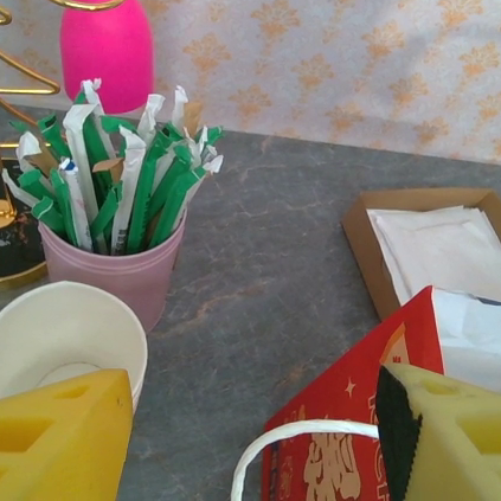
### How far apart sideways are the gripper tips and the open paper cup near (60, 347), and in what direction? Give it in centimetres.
13.1 centimeters to the left

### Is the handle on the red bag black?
No, the red bag's handle is white.

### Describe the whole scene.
A grey marbled counter stands against a wall with a pale, orange-patterned covering. On the left are a pinkish cup full of green and white paper-wrapped sticks, an empty white cup, a gold-coloured stand and a bright pink object. On the right are a red bag with a white handle and a brown box holding white papers, while two yellow gripper jaws show at the bottom corners.

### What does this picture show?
It shows a grey counter with a cup of paper-wrapped sticks or straws, an empty white cup, a red paper bag and a box of white napkins or papers, with yellow gripper jaws at the bottom.

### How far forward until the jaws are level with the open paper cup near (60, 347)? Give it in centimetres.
around 17.8 centimeters

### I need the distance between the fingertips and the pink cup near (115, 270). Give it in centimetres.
around 25.3 centimeters

